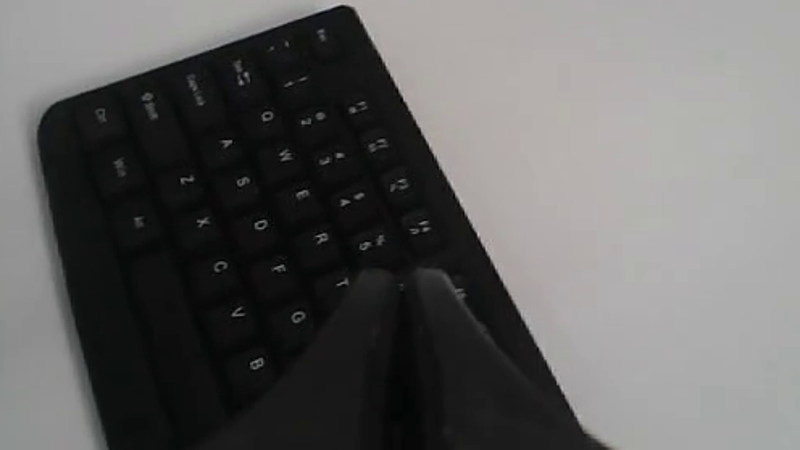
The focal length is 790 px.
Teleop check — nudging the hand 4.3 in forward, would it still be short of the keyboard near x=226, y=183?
yes
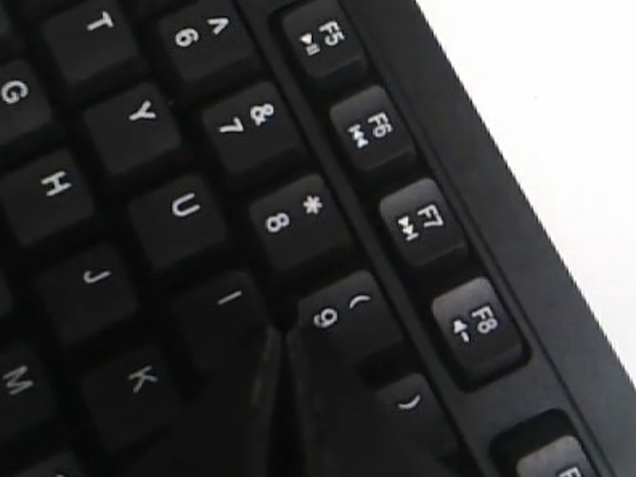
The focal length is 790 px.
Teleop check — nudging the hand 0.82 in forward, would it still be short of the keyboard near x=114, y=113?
yes
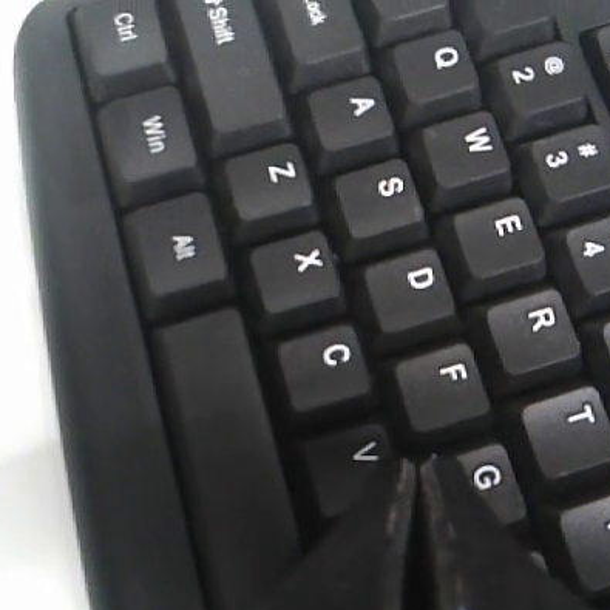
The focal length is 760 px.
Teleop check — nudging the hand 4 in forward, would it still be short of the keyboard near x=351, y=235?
no
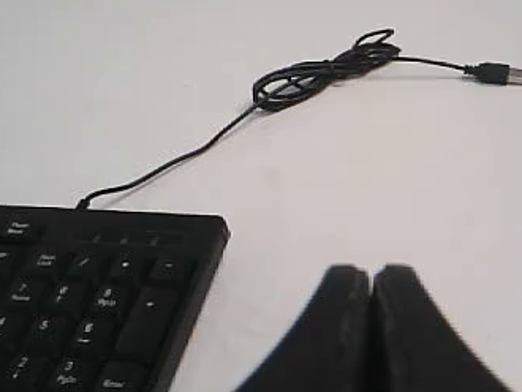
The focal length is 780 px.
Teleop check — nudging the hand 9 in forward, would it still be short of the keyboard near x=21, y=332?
no
